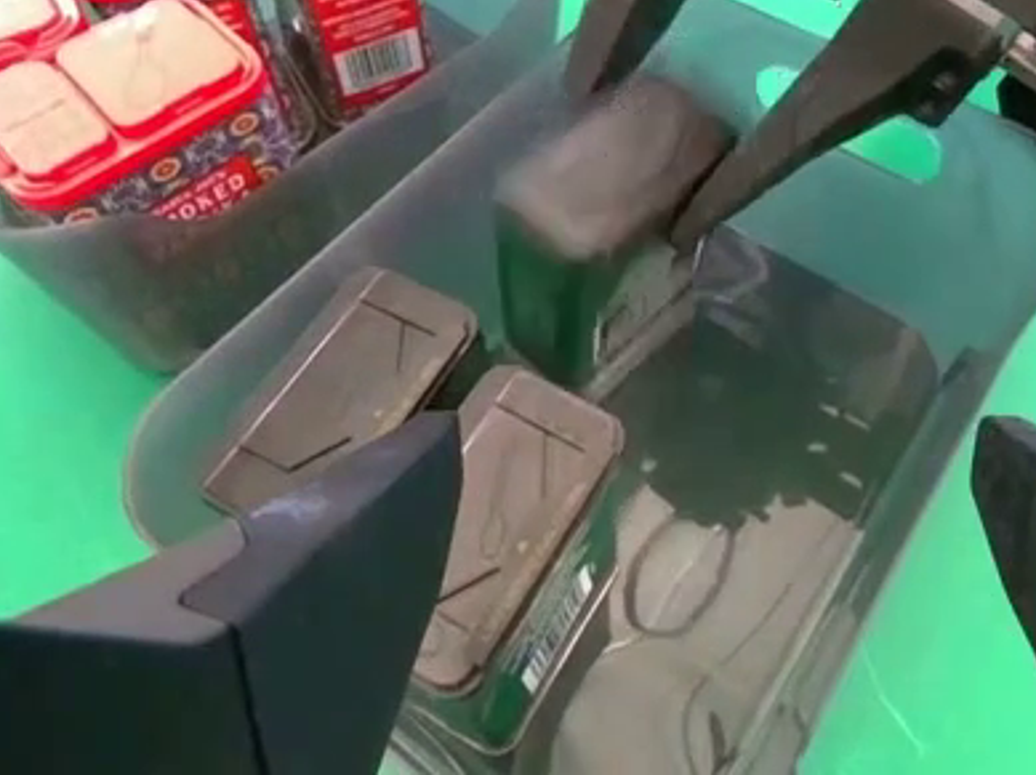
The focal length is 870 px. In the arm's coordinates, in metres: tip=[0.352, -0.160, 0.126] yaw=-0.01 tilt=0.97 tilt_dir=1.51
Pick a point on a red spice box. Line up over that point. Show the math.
Red spice box: at (123, 126)
Where the gripper would land: (618, 680)
Gap right in the image: about -0.124 m
Gap up in the image: about 0.105 m
Image right, in the arm's axes = (cos(yaw), sin(yaw)) = (cos(-0.01), sin(-0.01)) = (1.000, -0.010)
Image up, in the arm's axes = (-sin(yaw), cos(yaw)) = (0.010, 1.000)
Move = gap right * image right + gap up * image up = -0.124 * (1.000, -0.010) + 0.105 * (0.010, 1.000) = (-0.123, 0.106) m
Goal = tip + move = (0.352, -0.160) + (-0.123, 0.106) = (0.229, -0.054) m
Distance to move = sqrt((-0.123)^2 + 0.106^2) = 0.162 m
Lined up to begin with (within 0.02 m)? 0.162 >= 0.02, so no
